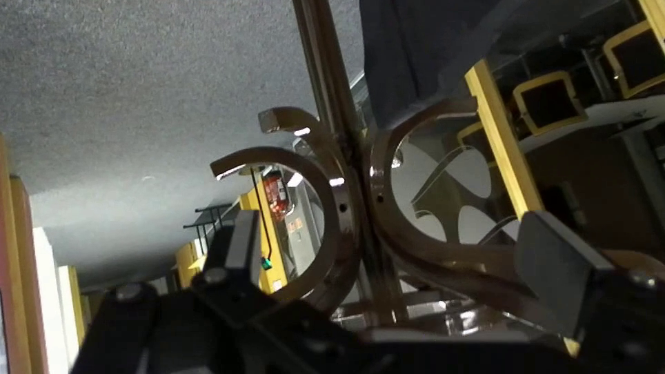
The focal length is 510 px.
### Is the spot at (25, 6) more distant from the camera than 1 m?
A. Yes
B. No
A. Yes

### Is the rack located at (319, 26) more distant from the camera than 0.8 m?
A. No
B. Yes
A. No

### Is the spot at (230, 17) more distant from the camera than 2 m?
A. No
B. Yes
B. Yes

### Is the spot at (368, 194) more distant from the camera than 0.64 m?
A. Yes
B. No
B. No

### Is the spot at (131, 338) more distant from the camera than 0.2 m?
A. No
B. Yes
A. No

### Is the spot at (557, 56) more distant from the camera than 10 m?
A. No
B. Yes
A. No

